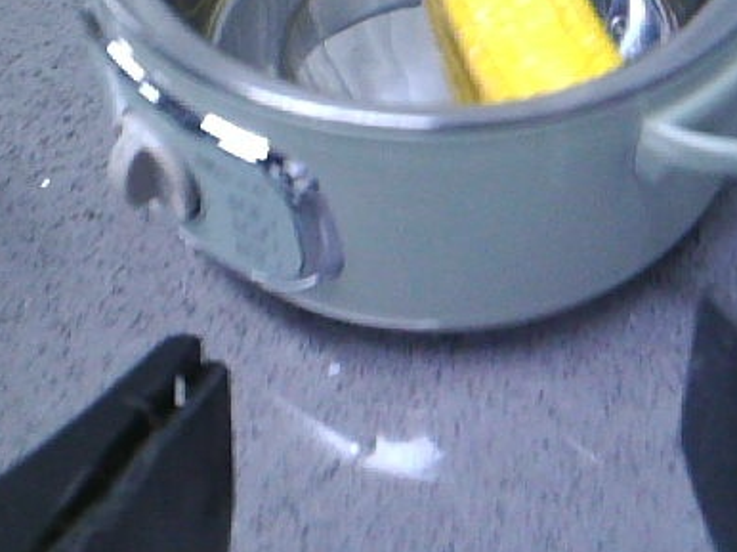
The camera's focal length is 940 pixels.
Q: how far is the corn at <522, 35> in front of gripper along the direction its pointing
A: Roughly 22 centimeters.
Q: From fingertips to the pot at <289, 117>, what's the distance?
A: Approximately 14 centimeters.
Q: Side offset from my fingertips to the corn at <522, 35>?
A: 3 centimeters right or so.
